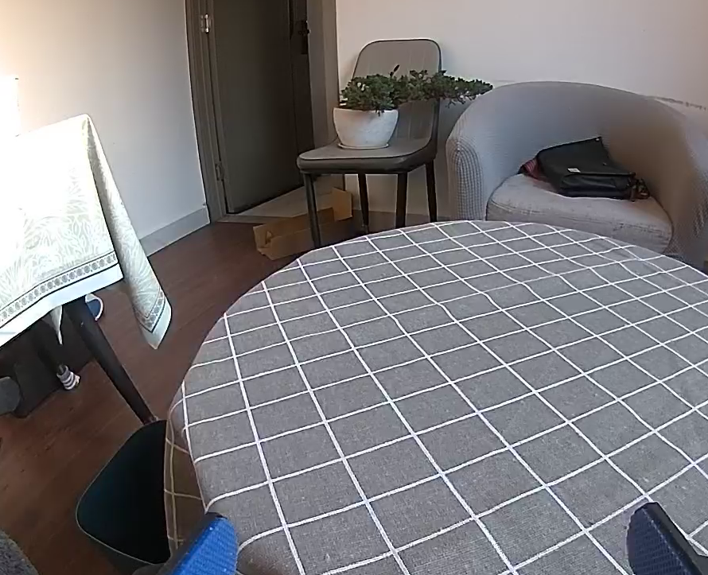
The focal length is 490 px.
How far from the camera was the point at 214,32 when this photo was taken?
227.3 cm

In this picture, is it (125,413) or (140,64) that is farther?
(140,64)

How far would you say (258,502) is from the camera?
21.9cm

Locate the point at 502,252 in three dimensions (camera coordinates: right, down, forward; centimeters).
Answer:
(14.7, -3.8, 47.5)

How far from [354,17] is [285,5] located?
1.124 metres

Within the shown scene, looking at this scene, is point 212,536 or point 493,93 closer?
point 212,536

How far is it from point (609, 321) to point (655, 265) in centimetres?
15.4

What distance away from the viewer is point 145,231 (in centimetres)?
228.8

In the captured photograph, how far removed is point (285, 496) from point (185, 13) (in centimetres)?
261.0

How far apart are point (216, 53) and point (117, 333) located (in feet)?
5.200

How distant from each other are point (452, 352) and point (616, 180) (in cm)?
115.7

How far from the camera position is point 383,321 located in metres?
0.367

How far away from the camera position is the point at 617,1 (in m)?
1.293

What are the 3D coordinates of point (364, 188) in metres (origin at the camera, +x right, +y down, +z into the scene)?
(0.036, -0.403, 1.958)

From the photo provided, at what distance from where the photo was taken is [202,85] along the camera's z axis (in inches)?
92.03

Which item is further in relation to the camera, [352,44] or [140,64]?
[140,64]

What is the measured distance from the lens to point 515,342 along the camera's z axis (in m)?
0.324

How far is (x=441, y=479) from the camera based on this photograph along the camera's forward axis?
220 mm

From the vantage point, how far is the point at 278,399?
293mm

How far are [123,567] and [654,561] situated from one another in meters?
0.608

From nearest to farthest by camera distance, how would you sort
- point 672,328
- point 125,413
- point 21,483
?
1. point 672,328
2. point 21,483
3. point 125,413

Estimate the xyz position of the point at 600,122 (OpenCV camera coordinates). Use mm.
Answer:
(777, -576, 1406)

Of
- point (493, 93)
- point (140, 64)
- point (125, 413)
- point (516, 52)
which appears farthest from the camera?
point (140, 64)
